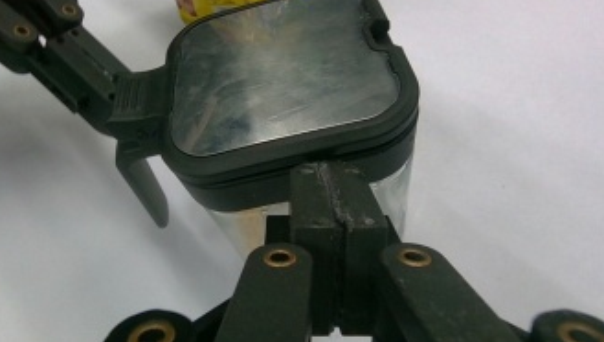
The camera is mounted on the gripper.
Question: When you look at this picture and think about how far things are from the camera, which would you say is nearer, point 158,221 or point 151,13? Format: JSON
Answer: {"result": "point 158,221"}

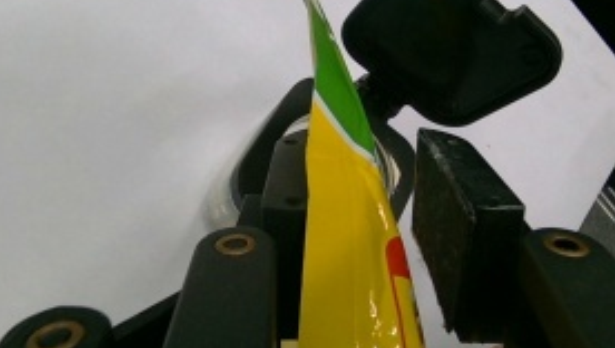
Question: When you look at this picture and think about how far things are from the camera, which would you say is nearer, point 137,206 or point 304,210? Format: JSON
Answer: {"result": "point 304,210"}

